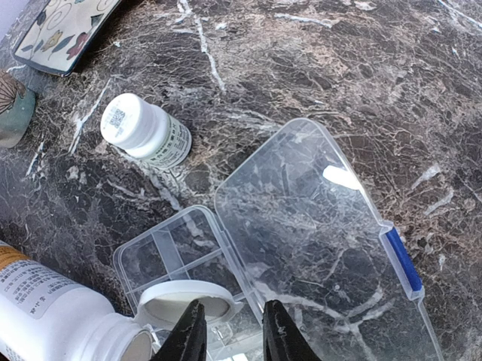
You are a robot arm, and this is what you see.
Operator: wrist view, fingers at the flowered square plate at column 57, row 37, up or down? Use a full sentence.
Robot: In the gripper's camera frame, the direction toward the flowered square plate is up.
Operator: The distance from the gripper fingertips to the white cap at column 164, row 301 is what? Use a full sentence.
Robot: Measured from the fingertips, the white cap at column 164, row 301 is 2.8 centimeters away.
Operator: Identify whether the flowered square plate is left or right of the gripper in the image. Use a full sentence.
Robot: The flowered square plate lies to the gripper's left.
Operator: Going 10 centimeters along the direction the fingers point: short of the flowered square plate still? (yes/no)
Robot: Yes
